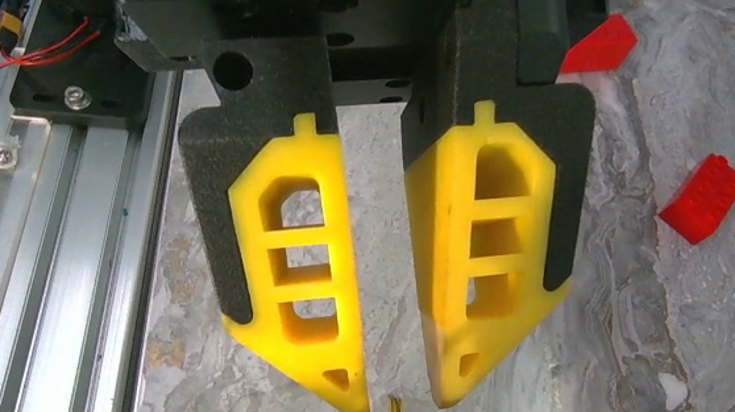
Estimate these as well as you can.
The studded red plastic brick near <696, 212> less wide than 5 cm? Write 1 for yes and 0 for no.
1
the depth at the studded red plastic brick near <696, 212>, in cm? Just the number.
33.6
